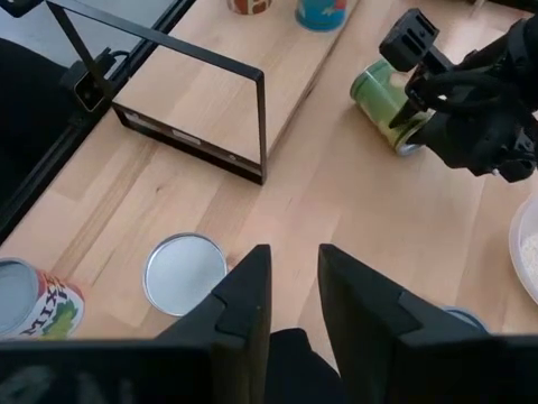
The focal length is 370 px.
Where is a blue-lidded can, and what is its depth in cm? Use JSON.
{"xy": [325, 17], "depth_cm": 45.0}
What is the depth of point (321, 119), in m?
0.469
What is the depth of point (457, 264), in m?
0.389
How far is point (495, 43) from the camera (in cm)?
28.1
